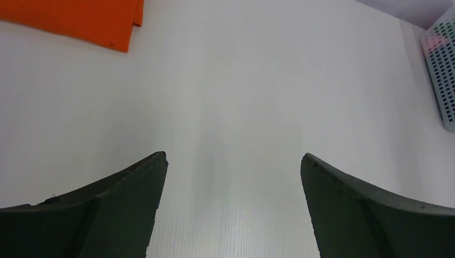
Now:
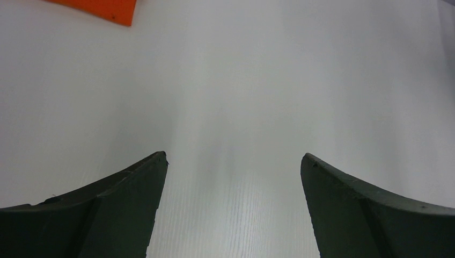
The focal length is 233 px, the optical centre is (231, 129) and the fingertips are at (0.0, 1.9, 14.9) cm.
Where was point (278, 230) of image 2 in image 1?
[271, 233]
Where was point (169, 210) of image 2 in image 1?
[168, 216]
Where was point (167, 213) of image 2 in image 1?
[166, 220]
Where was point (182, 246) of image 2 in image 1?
[181, 252]
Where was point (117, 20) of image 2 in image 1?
[115, 47]
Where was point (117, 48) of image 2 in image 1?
[115, 72]
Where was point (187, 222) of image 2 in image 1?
[185, 228]
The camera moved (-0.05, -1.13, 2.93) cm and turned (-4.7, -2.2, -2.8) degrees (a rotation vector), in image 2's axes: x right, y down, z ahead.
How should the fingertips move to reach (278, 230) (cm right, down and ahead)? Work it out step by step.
Match in image 1: (271, 233)
Lens distortion: small
Without the rotation = (271, 233) rotated by (4.7, 2.2, 2.8) degrees = (274, 213)
Shift in y = 213 − 230 = -17 px
Pixels from centre = 213 − 129 = 84 px
Depth = (focal length × move down − pixels from centre × move ahead) / shift = (233 × (-1.13) − 84 × 2.93) / (-17) = (-263.29 − 246.12) / (-17) = -509.41 / (-17) = 30.0 cm
Right of the camera ≈ 6.1 cm
Down from the camera ≈ 13.1 cm
Offset = (right, down, depth) − fingertips = (6.1, 13.1, 30.0) − (0.0, 1.9, 14.9) = (6.1, 11.2, 15.1) cm
Between the fingers? no
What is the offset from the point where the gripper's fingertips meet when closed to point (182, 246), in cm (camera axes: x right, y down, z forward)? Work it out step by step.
Match in image 1: (181, 252)
Lens distortion: small
Without the rotation = (181, 252) rotated by (4.7, 2.2, 2.8) degrees = (187, 225)
Shift in y = 225 − 246 = -21 px
Pixels from centre = 225 − 129 = 96 px
Depth = (focal length × move down − pixels from centre × move ahead) / shift = (233 × (-1.13) − 96 × 2.93) / (-21) = (-263.29 − 281.28) / (-21) = -544.57 / (-21) = 25.9 cm
Right of the camera ≈ -5.5 cm
Down from the camera ≈ 13.2 cm
Offset = (right, down, depth) − fingertips = (-5.5, 13.2, 25.9) − (0.0, 1.9, 14.9) = (-5.5, 11.3, 11.0) cm
Between the fingers? no
